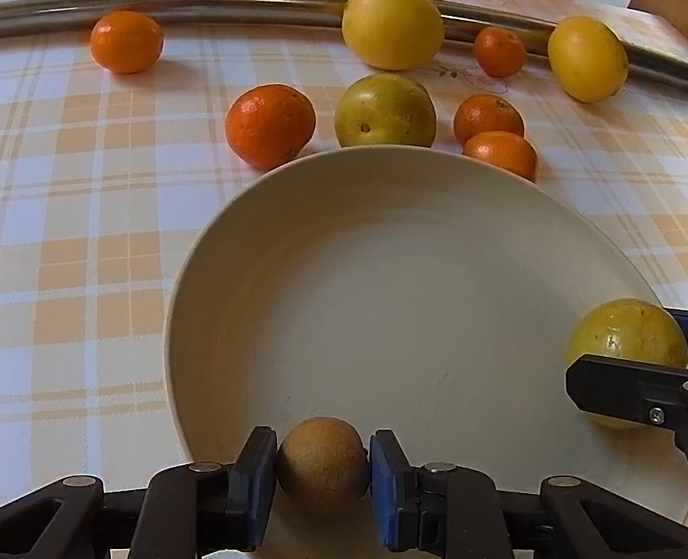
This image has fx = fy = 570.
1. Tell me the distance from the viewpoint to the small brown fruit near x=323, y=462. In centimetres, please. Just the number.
13.4
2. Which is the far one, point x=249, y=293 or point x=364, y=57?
point x=364, y=57
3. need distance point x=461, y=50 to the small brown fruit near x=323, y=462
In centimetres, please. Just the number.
32.8
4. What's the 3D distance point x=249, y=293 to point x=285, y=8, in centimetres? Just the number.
21.6
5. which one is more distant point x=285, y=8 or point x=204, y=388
point x=285, y=8
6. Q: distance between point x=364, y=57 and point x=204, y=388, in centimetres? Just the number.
23.0
